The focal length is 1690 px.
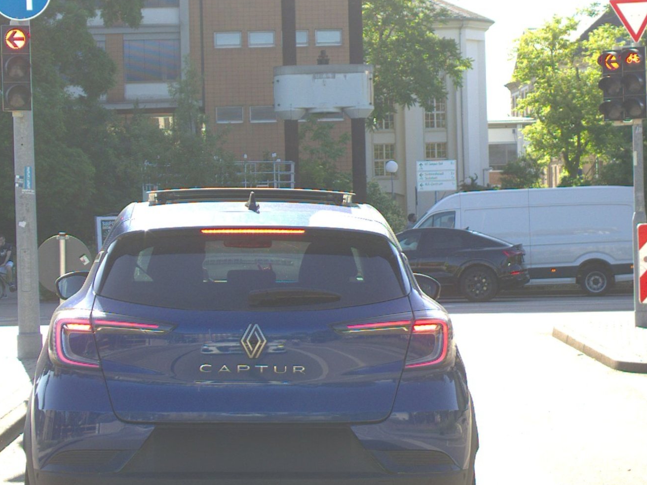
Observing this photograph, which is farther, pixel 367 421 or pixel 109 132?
pixel 109 132

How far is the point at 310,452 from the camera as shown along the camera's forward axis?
624 cm

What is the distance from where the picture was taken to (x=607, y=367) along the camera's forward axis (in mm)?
16397

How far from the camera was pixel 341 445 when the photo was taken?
6.21 meters

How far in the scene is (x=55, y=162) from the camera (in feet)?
181

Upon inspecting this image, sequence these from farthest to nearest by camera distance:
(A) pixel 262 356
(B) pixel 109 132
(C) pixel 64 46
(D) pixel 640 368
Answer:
(B) pixel 109 132 > (C) pixel 64 46 > (D) pixel 640 368 > (A) pixel 262 356

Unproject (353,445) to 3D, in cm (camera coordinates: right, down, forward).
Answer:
(11, 74, 619)

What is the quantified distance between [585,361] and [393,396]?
36.1 ft

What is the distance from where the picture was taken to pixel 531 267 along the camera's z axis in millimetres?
35634

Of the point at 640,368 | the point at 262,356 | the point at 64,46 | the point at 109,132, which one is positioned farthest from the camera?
the point at 109,132

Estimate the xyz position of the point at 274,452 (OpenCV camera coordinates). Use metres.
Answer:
(-0.18, 0.77, 6.22)

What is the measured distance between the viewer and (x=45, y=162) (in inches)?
2165

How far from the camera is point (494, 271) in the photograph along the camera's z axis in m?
35.9

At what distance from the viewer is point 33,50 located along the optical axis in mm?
55898

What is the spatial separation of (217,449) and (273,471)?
0.80 feet

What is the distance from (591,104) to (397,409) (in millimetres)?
73160

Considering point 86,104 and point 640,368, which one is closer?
point 640,368

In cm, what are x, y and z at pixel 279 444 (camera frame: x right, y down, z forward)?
(-16, 73, 619)

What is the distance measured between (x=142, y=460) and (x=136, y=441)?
0.25ft

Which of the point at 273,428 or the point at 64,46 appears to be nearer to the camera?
the point at 273,428

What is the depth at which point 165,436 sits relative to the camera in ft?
20.0

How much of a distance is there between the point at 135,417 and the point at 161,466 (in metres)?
0.20

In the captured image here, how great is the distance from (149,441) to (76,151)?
5088cm
